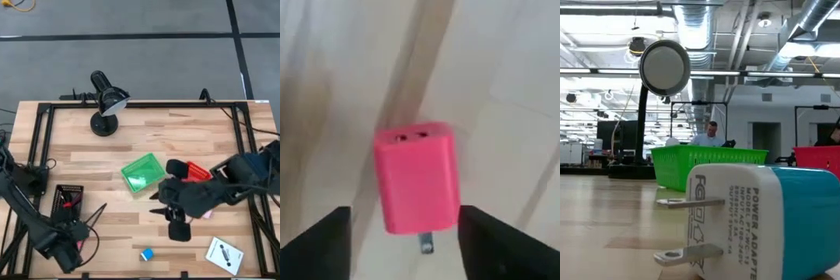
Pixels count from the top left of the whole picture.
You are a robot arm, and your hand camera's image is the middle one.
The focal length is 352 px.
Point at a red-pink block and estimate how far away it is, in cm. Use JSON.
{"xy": [414, 175], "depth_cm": 13.5}
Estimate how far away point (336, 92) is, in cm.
16.2
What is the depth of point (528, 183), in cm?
17.3
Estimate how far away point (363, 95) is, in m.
0.16
